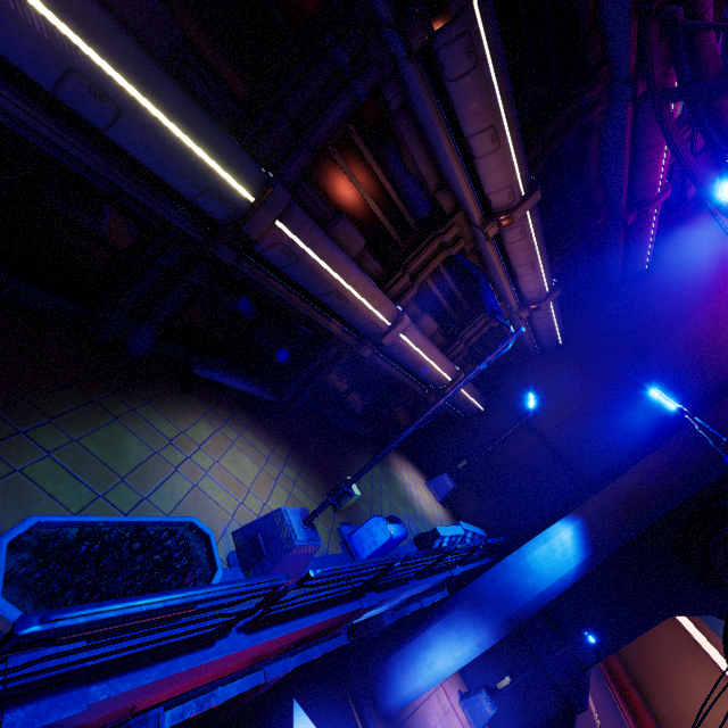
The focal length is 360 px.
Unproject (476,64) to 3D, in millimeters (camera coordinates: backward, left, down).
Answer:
(-6441, -1983, -5304)

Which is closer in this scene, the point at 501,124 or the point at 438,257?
the point at 501,124

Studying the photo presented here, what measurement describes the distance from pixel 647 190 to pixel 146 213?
14.7m

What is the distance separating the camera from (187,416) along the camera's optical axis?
7.67m

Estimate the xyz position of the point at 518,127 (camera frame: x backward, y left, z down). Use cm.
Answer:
(-790, -335, -512)

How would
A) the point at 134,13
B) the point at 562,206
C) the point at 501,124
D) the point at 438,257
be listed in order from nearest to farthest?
1. the point at 134,13
2. the point at 501,124
3. the point at 438,257
4. the point at 562,206

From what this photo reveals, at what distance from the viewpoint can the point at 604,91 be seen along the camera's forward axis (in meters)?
9.30

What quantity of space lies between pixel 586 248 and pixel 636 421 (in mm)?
7717

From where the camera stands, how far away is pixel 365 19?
5.91 meters

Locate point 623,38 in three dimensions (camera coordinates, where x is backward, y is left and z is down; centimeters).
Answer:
(-814, -581, -729)

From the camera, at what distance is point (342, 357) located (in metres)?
11.1

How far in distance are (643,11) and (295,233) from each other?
8070mm

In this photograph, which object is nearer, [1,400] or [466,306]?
[1,400]

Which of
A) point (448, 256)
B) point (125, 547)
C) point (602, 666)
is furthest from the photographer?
point (602, 666)

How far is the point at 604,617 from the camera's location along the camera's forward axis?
14.4 meters

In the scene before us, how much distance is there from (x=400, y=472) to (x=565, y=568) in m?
6.50

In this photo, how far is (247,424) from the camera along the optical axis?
362 inches

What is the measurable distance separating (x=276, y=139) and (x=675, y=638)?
47180 millimetres

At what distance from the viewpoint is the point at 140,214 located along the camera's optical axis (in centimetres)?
632

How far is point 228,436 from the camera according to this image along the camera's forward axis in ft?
27.1

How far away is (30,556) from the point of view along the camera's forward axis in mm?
3404

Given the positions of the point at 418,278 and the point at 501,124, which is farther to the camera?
the point at 418,278

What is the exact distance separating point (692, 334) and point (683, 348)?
63 cm
